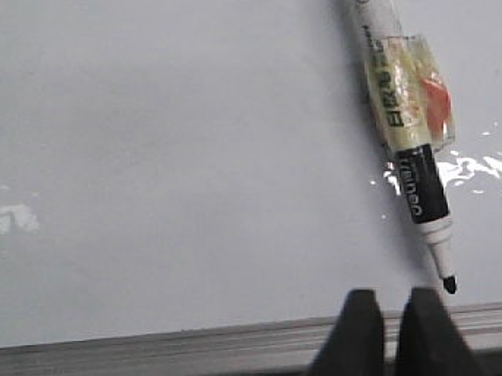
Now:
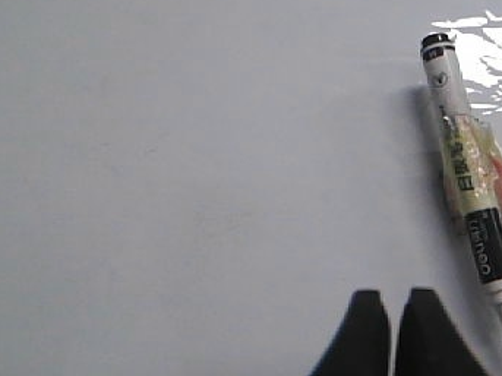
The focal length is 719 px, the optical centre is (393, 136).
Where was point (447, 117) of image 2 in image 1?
[372, 41]
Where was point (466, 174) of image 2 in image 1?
[395, 109]
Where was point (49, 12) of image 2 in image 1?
out of view
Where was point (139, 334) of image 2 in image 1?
[55, 280]
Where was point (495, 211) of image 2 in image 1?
[427, 147]
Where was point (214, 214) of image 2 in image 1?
[116, 147]
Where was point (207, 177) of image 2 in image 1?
[101, 105]
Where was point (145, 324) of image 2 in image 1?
[59, 270]
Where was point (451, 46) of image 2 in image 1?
out of view
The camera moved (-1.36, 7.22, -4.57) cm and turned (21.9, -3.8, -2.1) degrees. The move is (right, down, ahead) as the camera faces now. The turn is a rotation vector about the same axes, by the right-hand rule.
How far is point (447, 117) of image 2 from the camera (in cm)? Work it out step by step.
In image 1: (372, 41)
Lens distortion: small
Without the rotation = (372, 41) rotated by (-21.9, 3.8, 2.1) degrees = (419, 320)
Disparity in y = 320 - 117 = 203 px
Pixels from centre = 320 - 136 = 184 px
Depth = (focal length * move down - pixels from centre * move ahead) / disparity = (719 * 7.22 - 184 * (-4.57)) / 203 = (5191.18 - (-840.88)) / 203 = 6032.06 / 203 = 29.7 cm
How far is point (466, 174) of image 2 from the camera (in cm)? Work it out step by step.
In image 1: (395, 109)
Lens distortion: small
Without the rotation = (395, 109) rotated by (-21.9, 3.8, 2.1) degrees = (441, 396)
Disparity in y = 396 - 174 = 222 px
Pixels from centre = 396 - 136 = 260 px
Depth = (focal length * move down - pixels from centre * move ahead) / disparity = (719 * 7.22 - 260 * (-4.57)) / 222 = (5191.18 - (-1188.2)) / 222 = 6379.38 / 222 = 28.7 cm
